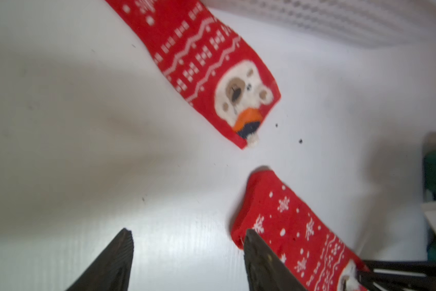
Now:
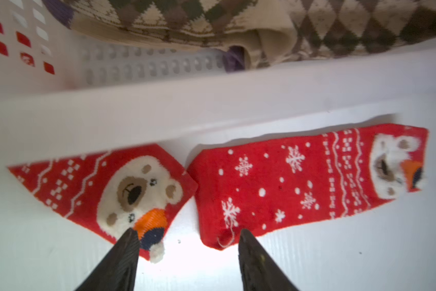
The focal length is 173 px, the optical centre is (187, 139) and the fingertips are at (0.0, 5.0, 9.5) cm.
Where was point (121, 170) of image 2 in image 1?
[235, 68]
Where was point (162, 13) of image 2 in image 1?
out of view
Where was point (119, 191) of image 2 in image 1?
[227, 88]
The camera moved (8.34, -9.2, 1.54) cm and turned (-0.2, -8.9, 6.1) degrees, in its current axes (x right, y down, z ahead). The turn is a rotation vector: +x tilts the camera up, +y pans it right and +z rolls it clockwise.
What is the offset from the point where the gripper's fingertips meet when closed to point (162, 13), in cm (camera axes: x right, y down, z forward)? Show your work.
Match in image 1: out of view, so can't triangulate
Estimated depth ≈ 11.2 cm
Right of the camera ≈ -1.6 cm
Down from the camera ≈ -7.6 cm
From the fingertips = (right, down, depth) − fingertips = (-1.6, -7.6, 11.2) − (0.0, 5.0, 9.5) = (-1.6, -12.6, 1.7) cm
Would closing now pinch that exact spot? no
